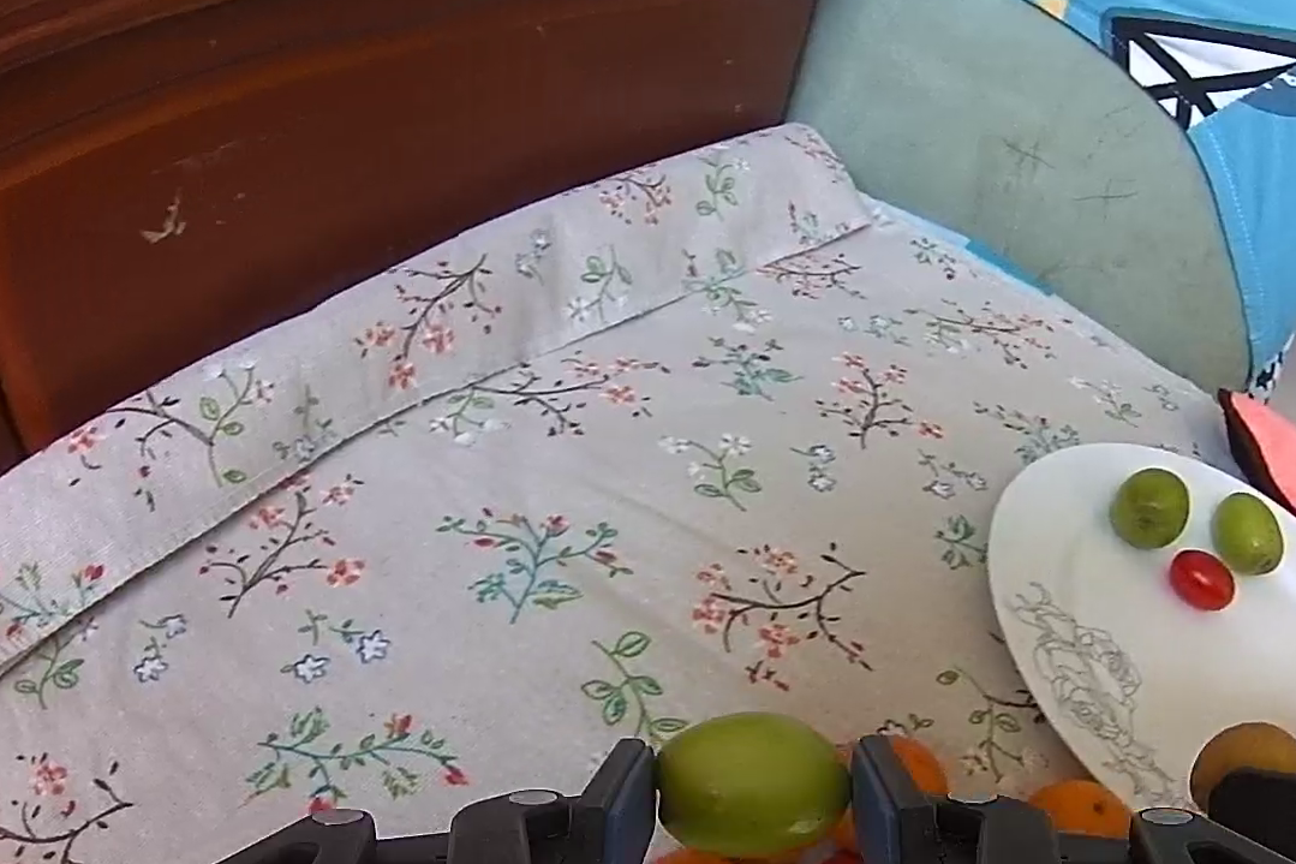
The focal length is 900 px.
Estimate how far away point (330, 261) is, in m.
0.278
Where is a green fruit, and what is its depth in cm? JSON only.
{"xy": [756, 784], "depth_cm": 14.2}
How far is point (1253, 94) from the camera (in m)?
0.361
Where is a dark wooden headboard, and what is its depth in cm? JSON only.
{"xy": [161, 117], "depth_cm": 19.0}
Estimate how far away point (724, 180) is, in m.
0.404
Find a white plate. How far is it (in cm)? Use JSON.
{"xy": [1135, 675], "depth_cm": 28.1}
